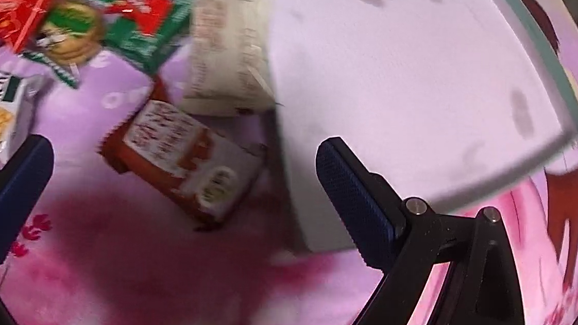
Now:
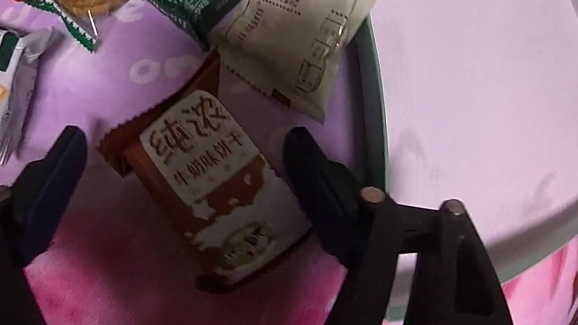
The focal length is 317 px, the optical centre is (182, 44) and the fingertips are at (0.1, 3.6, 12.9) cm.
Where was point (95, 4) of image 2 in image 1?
[75, 55]
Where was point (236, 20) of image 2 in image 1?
[175, 58]
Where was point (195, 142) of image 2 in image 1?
[160, 132]
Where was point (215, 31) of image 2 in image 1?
[162, 68]
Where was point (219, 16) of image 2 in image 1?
[164, 58]
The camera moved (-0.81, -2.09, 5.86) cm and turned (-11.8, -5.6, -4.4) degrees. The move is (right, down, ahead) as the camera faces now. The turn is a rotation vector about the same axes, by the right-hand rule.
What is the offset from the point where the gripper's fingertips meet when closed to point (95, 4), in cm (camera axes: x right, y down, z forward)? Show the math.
Same point in image 1: (75, 55)
Lens distortion: small
With the camera's turn undone = (75, 55) rotated by (11.8, 5.6, 4.4) degrees = (109, -17)
Disparity in y = -17 - 4 = -21 px
Pixels from centre = -17 - 44 = -61 px
Depth = (focal length * move down - pixels from centre * move ahead) / disparity = (317 * (-2.09) - (-61) * 5.86) / (-21) = (-662.53 - (-357.46)) / (-21) = -305.07 / (-21) = 14.5 cm
Right of the camera = (x - centre x) * depth / focal length = (95 - 182) * 14.5 / 317 = -4.0 cm
Down from the camera = (y - centre y) * depth / focal length = (4 - 44) * 14.5 / 317 = -1.8 cm
From the fingertips = (right, down, depth) - fingertips = (-4.0, -1.8, 14.5) - (0.1, 3.6, 12.9) = (-4.1, -5.4, 1.6) cm
Between the fingers? no
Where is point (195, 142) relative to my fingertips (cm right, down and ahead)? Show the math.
Same point in image 1: (160, 132)
Lens distortion: small
With the camera's turn undone = (160, 132) rotated by (11.8, 5.6, 4.4) degrees = (187, 64)
Disparity in y = 64 - 142 = -78 px
Pixels from centre = 64 - 44 = 20 px
Depth = (focal length * move down - pixels from centre * move ahead) / disparity = (317 * (-2.09) - 20 * 5.86) / (-78) = (-662.53 - 117.2) / (-78) = -779.73 / (-78) = 10.0 cm
Right of the camera = (x - centre x) * depth / focal length = (195 - 182) * 10.0 / 317 = 0.4 cm
Down from the camera = (y - centre y) * depth / focal length = (142 - 44) * 10.0 / 317 = 3.1 cm
From the fingertips = (right, down, depth) - fingertips = (0.4, 3.1, 10.0) - (0.1, 3.6, 12.9) = (0.3, -0.5, -2.9) cm
Between the fingers? maybe
